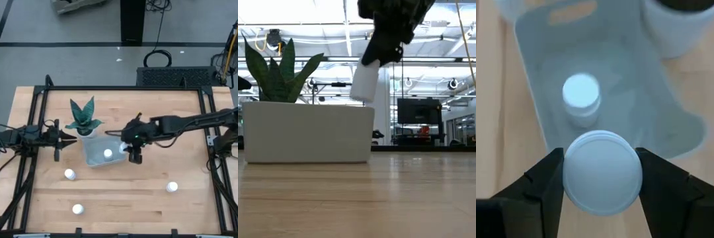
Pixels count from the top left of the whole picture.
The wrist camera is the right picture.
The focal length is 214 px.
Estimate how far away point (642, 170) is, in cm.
8.9
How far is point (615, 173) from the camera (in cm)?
9.2
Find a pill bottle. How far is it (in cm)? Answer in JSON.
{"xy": [602, 173], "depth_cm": 9.2}
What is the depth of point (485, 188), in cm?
25.6
